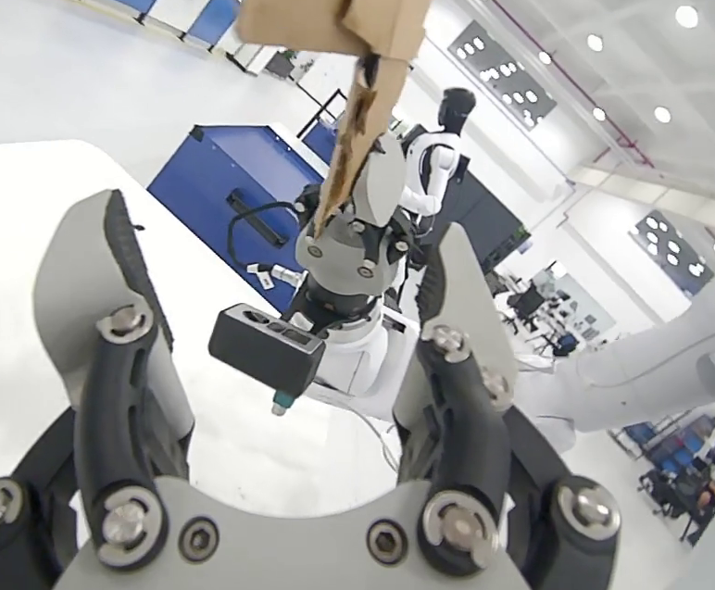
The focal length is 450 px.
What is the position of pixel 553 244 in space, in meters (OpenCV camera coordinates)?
(2.909, -0.777, 7.005)

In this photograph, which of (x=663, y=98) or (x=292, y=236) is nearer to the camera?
(x=292, y=236)

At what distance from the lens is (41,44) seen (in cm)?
221.7

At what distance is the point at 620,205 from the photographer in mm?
6811

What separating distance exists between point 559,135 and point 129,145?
22.226 feet

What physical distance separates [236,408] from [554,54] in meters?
8.016

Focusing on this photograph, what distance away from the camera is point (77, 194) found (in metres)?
0.555

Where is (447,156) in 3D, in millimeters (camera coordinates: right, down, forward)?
(486, -737, 2384)

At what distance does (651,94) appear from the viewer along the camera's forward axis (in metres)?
6.322

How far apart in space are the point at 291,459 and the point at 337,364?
0.222m

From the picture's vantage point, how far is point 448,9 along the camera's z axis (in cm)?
668.1

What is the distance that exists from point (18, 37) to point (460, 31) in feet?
21.191

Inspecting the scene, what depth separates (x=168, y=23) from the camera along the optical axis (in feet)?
15.115

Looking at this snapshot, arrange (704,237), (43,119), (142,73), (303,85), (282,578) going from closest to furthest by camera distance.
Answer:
(282,578), (43,119), (142,73), (704,237), (303,85)

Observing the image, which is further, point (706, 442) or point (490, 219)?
point (706, 442)

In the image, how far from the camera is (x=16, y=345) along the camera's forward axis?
1.176 ft

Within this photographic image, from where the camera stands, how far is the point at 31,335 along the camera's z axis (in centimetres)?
37.6

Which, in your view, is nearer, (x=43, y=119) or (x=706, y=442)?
(x=43, y=119)

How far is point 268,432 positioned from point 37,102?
2216 mm

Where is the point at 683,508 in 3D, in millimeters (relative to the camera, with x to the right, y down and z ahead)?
(4137, 2705, 6334)

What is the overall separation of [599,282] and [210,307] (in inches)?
280.76

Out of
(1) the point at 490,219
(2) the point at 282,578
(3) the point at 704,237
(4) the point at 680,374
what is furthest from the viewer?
(3) the point at 704,237

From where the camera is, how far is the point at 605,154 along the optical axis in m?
7.159
